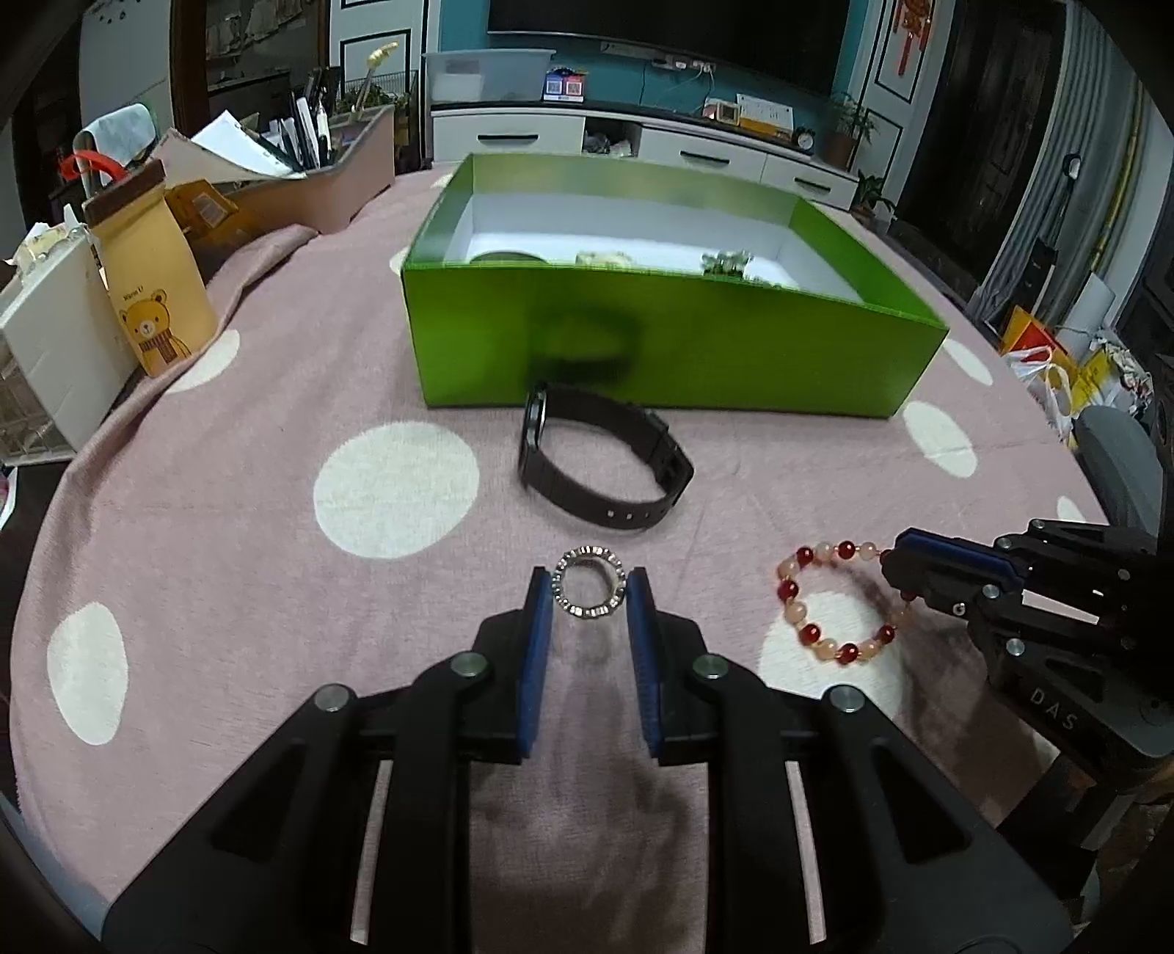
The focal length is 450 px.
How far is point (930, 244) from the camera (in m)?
1.898
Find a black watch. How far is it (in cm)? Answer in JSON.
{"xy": [629, 422], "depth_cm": 19.1}
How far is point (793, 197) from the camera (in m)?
0.307
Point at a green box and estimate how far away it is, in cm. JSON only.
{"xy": [654, 336], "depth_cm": 18.1}
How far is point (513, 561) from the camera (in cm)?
15.9
